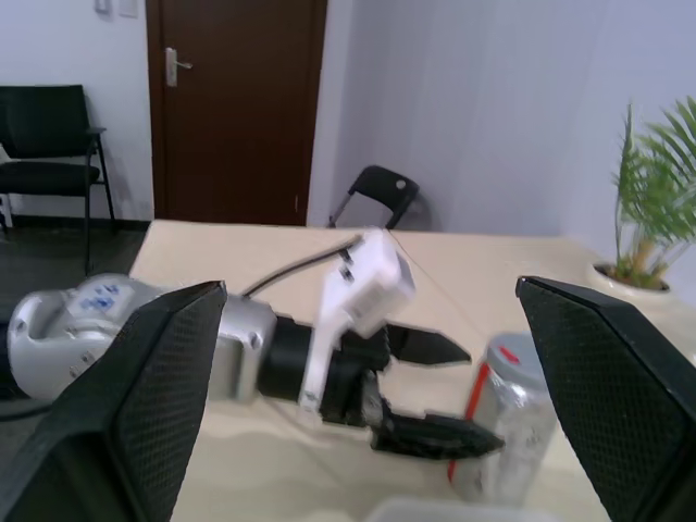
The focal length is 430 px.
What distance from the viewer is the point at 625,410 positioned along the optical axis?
0.065 meters

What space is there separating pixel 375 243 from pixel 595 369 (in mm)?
155

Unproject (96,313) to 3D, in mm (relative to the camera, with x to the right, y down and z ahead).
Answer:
(-125, 27, 217)

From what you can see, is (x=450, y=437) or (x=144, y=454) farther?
(x=450, y=437)

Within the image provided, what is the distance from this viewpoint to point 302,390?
225 mm

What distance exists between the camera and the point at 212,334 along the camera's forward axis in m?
0.095

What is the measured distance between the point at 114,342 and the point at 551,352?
0.271ft

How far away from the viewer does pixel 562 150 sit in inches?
33.04

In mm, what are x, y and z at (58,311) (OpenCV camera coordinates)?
(-148, 27, 222)

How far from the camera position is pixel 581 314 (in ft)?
0.252

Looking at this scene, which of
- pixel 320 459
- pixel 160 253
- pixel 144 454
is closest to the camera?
pixel 144 454

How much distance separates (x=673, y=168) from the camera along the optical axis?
1.606 ft

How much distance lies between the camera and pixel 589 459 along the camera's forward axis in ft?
0.242

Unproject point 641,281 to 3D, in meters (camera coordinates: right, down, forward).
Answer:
(0.368, 0.025, 0.519)

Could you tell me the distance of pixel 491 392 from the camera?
241 mm

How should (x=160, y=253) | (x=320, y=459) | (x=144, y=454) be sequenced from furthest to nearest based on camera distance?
(x=160, y=253), (x=320, y=459), (x=144, y=454)

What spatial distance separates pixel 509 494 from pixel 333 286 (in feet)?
0.561

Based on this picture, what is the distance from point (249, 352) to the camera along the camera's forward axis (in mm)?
223

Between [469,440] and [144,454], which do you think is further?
[469,440]

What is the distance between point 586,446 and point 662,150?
1.824 ft

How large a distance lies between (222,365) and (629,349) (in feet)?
0.650

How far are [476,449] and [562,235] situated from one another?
0.736m

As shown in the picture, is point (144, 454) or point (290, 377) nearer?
point (144, 454)
